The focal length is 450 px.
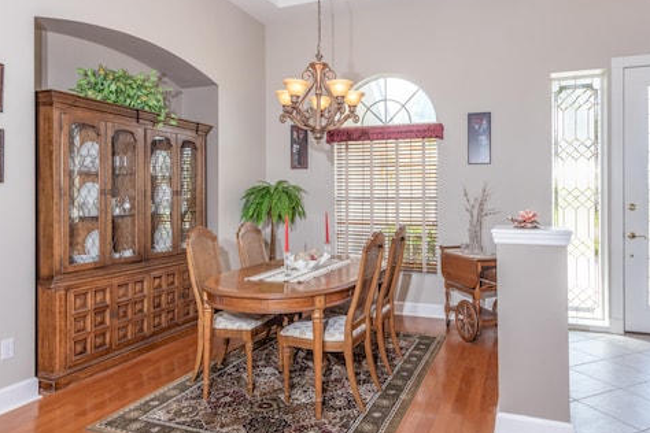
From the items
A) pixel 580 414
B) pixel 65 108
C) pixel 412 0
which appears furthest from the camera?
pixel 412 0

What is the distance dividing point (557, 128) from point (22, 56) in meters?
4.48

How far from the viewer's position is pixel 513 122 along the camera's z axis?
4375 millimetres

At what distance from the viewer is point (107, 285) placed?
3.40 meters

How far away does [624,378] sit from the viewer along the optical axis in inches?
121

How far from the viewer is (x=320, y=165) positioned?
525cm

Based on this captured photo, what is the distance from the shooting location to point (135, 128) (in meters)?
3.68

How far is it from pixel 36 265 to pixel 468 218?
373 centimetres

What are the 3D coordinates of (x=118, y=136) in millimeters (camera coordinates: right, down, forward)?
(-1598, -626, 3565)

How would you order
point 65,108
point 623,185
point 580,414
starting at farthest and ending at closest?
point 623,185 > point 65,108 > point 580,414

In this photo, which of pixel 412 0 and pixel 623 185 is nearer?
pixel 623 185

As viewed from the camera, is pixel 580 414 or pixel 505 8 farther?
pixel 505 8

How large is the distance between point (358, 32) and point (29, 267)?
3.87 m

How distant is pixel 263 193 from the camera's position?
4909mm

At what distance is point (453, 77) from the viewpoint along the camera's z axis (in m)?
4.61

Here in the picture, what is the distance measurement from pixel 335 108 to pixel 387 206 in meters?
1.90

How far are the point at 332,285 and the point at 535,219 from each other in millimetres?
1228

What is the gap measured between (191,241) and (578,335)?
11.6ft

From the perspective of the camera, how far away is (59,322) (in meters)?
3.05

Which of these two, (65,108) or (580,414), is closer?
(580,414)

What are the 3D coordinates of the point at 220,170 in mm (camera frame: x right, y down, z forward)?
(-1082, -481, 4720)

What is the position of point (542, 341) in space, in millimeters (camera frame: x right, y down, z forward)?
(1131, 651, 2280)

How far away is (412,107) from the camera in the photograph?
490cm
